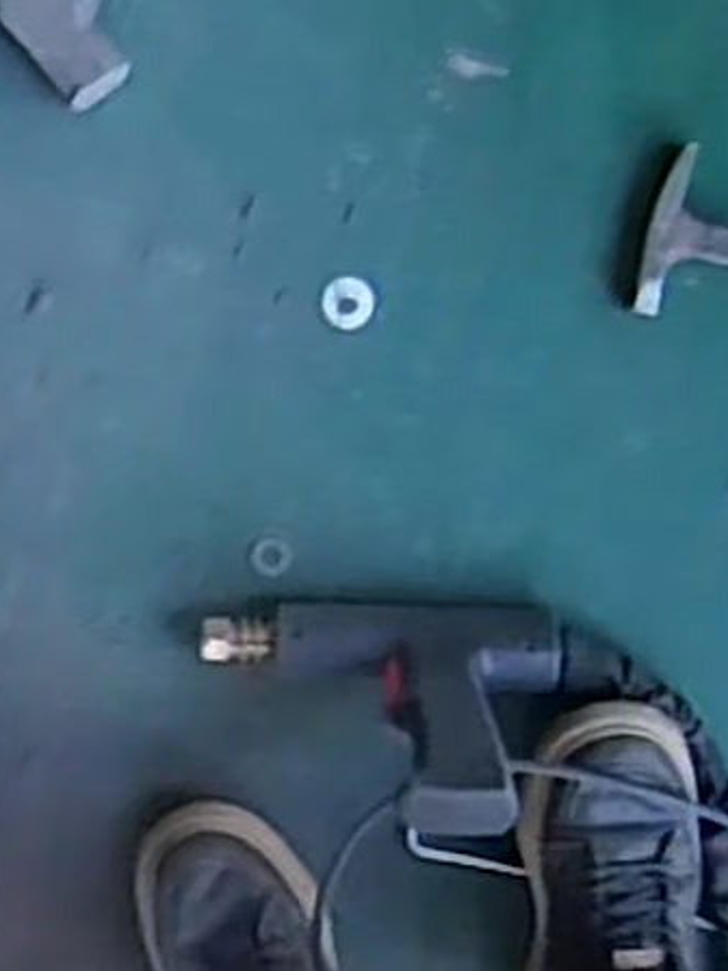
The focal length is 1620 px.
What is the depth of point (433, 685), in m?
0.85
